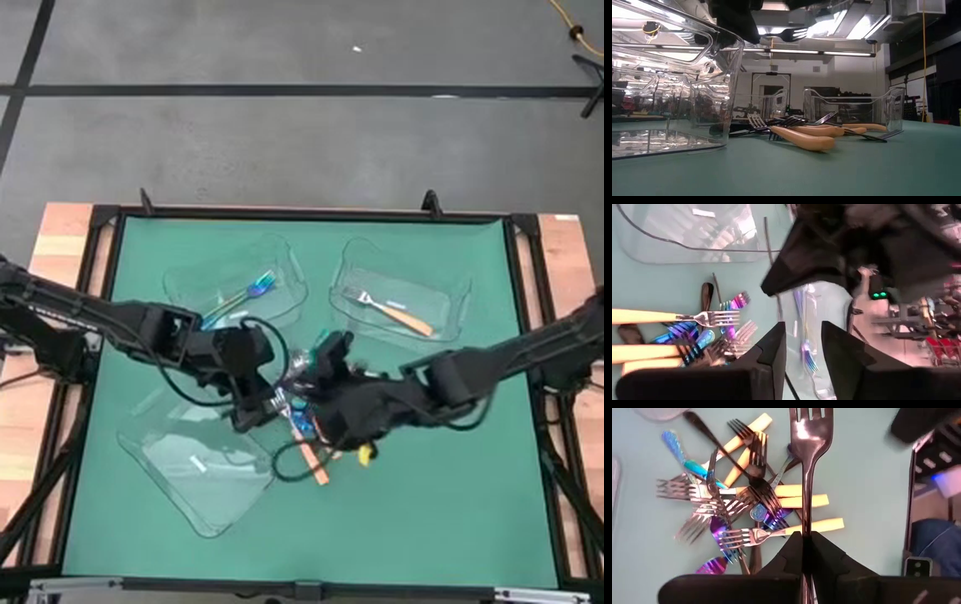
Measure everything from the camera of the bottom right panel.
the dark fork at pixel [807, 473] camera distance: 103mm
depth at the point at [647, 582]: 204mm
deeper of the point at [689, 481] and the point at [853, 476]: the point at [853, 476]
camera range gap the point at [942, 434] over the point at [745, 567]: 278mm
distance from the point at [745, 567] to the dark fork at pixel [807, 473]: 188mm
distance camera to the point at [802, 572]: 63mm
the point at [689, 481] / the point at [676, 445] distance: 57mm
